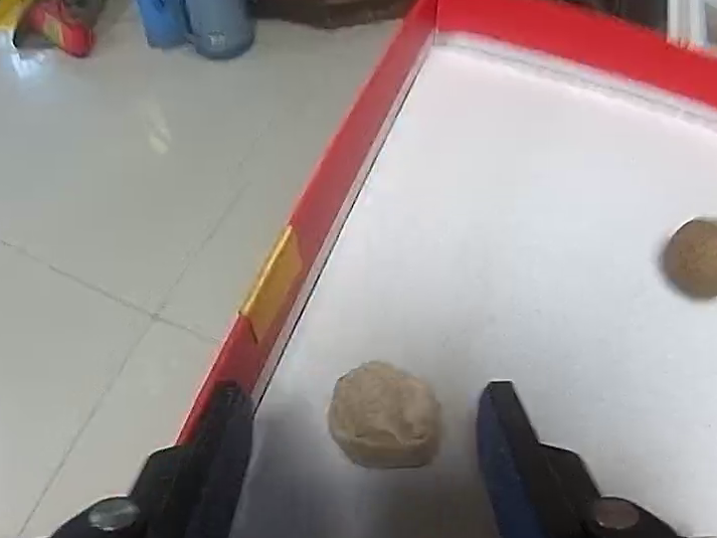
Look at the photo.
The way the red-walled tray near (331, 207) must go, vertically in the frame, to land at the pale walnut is down.
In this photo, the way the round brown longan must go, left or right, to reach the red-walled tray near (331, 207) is left.
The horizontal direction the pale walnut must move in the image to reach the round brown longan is right.
